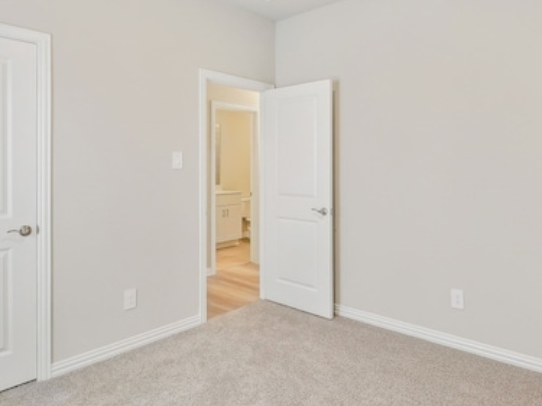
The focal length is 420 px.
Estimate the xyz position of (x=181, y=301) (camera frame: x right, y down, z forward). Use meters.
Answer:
(-0.68, 0.75, 3.28)

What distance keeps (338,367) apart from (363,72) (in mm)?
2200

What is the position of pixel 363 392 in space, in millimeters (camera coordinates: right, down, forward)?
(522, 1051, 2398)

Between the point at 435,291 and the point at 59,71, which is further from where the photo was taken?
the point at 435,291

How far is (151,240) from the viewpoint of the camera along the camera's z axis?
10.0 ft

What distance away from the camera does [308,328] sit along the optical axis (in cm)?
332

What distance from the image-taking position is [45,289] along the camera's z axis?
2521mm

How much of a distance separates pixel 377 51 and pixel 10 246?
2.84 m

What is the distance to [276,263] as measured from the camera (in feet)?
12.7

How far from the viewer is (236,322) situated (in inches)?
136

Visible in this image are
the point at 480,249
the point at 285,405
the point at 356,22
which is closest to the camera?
the point at 285,405

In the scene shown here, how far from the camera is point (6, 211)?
2369 mm

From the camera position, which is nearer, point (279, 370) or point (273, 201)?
point (279, 370)

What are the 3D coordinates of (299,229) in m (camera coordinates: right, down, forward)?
(0.26, 0.22, 3.66)

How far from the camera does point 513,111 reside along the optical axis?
8.48ft

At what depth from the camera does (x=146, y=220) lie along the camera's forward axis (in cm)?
302

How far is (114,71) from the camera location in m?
2.76

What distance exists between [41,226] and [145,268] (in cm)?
78

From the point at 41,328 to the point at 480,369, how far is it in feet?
8.79

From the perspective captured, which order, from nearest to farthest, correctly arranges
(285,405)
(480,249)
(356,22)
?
(285,405) < (480,249) < (356,22)

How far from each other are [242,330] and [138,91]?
194 centimetres

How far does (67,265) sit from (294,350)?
158 cm
